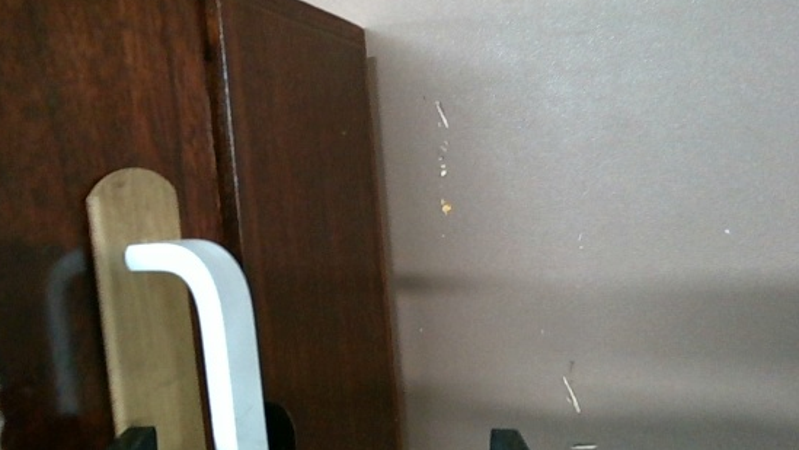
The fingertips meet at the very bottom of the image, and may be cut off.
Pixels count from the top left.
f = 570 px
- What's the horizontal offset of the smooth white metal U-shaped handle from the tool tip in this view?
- 2.6 cm left.
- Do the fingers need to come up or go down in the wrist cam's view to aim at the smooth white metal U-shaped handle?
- Up.
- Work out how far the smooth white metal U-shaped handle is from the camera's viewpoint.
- 14.0 cm.
